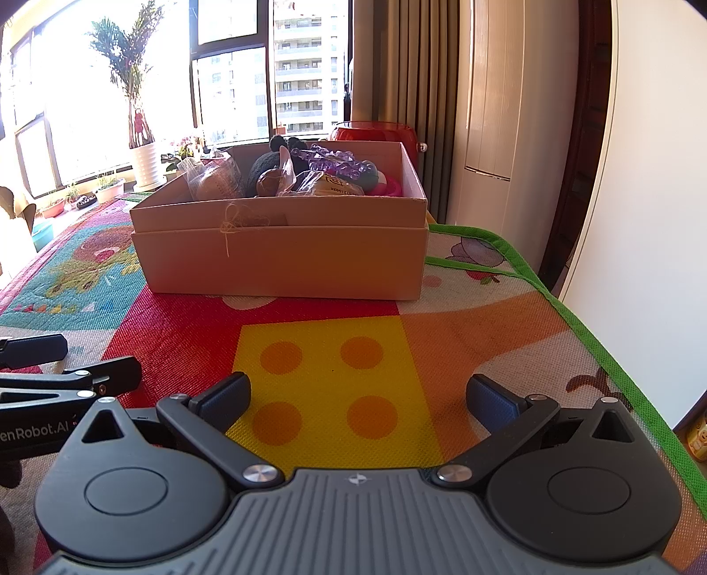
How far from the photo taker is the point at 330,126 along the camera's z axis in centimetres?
257.2

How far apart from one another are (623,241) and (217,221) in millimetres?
675

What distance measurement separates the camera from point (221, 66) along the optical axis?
210.5 centimetres

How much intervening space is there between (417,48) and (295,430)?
41.24 inches

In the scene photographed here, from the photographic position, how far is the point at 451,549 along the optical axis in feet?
0.124

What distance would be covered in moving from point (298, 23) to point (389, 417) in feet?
9.789

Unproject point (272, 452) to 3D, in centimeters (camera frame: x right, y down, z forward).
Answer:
(-3.6, 6.4, 12.5)

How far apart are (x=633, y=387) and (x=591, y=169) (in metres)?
0.898

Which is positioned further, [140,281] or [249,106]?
[249,106]

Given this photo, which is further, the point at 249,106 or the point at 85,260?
the point at 249,106

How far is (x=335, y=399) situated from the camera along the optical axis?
0.149 metres

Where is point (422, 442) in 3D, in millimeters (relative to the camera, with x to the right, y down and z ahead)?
(27, 61, 130)

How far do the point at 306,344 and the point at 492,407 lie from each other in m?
0.106

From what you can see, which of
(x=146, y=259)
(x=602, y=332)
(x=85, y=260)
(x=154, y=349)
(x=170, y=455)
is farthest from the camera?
(x=602, y=332)

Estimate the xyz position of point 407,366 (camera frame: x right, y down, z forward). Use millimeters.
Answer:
(24, 34, 166)

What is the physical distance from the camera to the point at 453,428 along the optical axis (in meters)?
0.135

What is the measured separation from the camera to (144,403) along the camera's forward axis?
5.08 inches

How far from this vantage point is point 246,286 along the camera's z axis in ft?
0.674

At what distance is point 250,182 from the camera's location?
9.67 inches

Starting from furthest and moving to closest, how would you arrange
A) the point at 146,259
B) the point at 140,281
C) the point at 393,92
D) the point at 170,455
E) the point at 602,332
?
the point at 393,92 > the point at 602,332 > the point at 140,281 > the point at 146,259 > the point at 170,455

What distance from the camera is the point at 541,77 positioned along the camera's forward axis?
0.581 meters

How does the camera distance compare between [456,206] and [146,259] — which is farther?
[456,206]

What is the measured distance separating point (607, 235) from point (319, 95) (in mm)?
2592
